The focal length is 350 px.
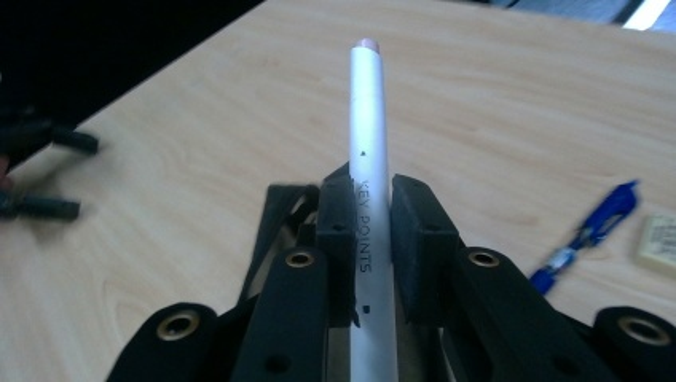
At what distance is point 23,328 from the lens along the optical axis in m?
0.262

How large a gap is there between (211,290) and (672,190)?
1.035 ft

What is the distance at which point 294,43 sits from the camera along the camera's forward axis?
443 millimetres

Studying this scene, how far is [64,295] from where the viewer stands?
273mm

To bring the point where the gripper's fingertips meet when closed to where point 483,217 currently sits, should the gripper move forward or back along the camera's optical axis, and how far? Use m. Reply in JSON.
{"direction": "forward", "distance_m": 0.126}

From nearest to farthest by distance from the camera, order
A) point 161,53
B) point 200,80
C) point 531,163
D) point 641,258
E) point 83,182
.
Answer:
1. point 641,258
2. point 531,163
3. point 83,182
4. point 200,80
5. point 161,53

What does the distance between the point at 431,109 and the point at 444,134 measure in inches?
1.38

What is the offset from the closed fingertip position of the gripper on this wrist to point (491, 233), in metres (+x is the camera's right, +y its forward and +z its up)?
(0.094, 0.117, -0.022)

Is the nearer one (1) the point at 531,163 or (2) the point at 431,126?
(1) the point at 531,163

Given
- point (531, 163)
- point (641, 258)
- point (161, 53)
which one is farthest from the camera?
point (161, 53)

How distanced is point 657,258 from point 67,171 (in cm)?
51.0

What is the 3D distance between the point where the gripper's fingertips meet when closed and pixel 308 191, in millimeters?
103

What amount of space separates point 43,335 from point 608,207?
39.9 cm

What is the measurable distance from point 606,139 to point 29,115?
525mm

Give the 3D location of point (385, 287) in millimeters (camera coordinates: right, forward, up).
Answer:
(13, 93, -26)

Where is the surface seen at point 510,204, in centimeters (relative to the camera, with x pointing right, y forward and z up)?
(12.0, 24.0, -1.0)

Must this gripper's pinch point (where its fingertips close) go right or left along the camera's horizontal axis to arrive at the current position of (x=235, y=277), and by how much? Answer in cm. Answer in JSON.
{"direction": "left", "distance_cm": 8.3}

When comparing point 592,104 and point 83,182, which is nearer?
point 592,104

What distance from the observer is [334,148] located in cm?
31.0

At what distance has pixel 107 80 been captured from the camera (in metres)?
0.614

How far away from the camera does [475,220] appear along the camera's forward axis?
238mm

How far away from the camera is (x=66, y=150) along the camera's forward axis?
15.84 inches

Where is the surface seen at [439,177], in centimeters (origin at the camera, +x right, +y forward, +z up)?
(7.8, 26.6, 1.0)

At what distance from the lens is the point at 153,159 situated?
0.355 m

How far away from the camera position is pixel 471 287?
0.064 m

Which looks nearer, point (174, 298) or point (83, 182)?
point (174, 298)

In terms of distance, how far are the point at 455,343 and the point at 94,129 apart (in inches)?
18.94
